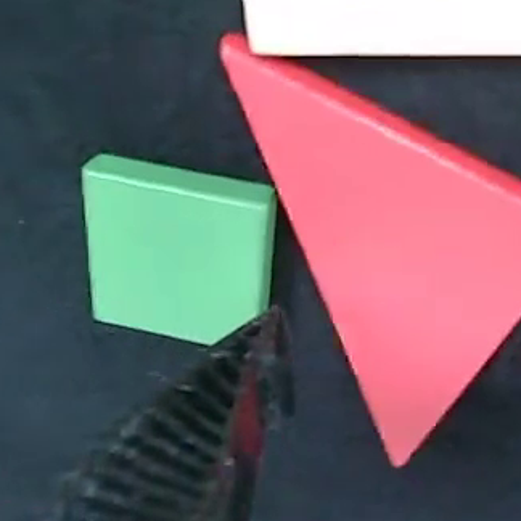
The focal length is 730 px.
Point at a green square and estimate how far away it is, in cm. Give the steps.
Location: (180, 251)
Edge pixels: (86, 236), (270, 271)
Span in the image = √((270 − 86)² + (271 − 236)²) = 187 px
Actual span ≈ 3.7 cm
Distance = focal length × actual span / span in the image = 730 × 3.7 / 187 = 14.4 cm
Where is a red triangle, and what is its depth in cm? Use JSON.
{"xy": [407, 237], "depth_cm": 13.6}
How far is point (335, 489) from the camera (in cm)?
17.7
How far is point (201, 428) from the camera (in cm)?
9.8
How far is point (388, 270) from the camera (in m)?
0.140
